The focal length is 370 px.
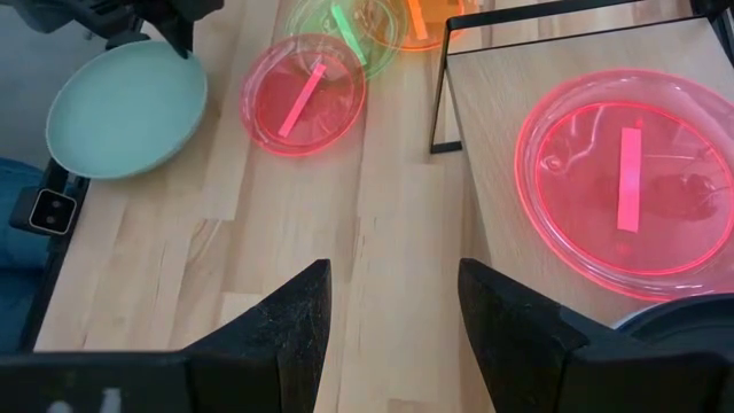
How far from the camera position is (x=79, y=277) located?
1.367 ft

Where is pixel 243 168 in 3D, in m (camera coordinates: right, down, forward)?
(-0.143, -0.048, 0.442)

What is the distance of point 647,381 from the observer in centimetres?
4.5

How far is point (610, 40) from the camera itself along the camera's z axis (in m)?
0.281

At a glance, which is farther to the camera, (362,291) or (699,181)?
(362,291)

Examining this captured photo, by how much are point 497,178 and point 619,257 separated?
3.51 inches

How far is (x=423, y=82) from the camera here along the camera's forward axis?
457mm

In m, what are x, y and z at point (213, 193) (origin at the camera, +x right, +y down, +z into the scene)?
(-0.176, -0.017, 0.435)

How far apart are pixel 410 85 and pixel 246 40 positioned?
0.233m

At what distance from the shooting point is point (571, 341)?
0.200 ft

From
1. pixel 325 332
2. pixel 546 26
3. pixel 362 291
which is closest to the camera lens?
pixel 325 332

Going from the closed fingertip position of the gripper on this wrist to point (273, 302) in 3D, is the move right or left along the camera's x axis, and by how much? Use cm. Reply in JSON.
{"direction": "left", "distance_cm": 2.9}

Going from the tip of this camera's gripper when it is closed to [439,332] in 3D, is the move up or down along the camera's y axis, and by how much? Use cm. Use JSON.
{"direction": "down", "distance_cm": 10.3}

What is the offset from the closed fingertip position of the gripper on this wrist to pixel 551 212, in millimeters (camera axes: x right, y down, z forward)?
(112, -15, 135)

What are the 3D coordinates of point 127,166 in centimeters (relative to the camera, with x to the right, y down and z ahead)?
(-28.2, -4.9, 44.1)

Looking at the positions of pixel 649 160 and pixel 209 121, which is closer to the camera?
pixel 649 160

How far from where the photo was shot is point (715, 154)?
0.786 feet

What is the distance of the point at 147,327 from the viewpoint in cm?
39.2

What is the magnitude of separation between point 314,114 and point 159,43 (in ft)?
0.749

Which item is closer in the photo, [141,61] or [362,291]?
[362,291]

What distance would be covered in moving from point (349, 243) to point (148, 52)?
36.6 cm

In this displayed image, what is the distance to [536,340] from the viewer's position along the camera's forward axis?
68 millimetres

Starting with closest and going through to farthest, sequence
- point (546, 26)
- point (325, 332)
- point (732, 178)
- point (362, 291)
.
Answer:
point (325, 332) < point (732, 178) < point (362, 291) < point (546, 26)

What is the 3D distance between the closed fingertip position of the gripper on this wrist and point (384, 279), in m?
0.283

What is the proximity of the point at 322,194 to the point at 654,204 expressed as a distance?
0.979ft

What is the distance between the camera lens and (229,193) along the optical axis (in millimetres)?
433

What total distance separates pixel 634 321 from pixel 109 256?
0.489 metres
